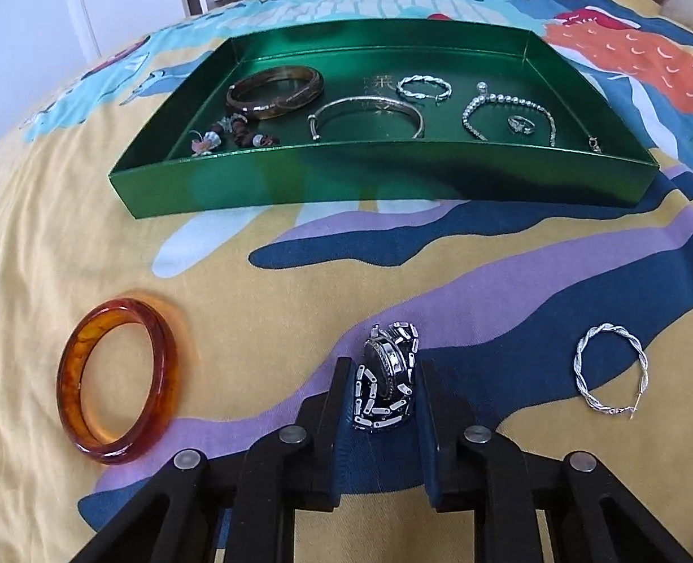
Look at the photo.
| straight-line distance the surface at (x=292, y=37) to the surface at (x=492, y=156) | 25.2 cm |
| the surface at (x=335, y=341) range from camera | 12.1 cm |
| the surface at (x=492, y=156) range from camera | 13.3 cm |
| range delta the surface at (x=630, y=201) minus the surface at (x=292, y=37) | -12.7 cm |
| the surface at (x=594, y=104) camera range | 17.0 cm |
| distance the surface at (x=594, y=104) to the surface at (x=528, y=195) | 11.5 cm |
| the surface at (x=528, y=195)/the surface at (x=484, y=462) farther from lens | the surface at (x=528, y=195) |
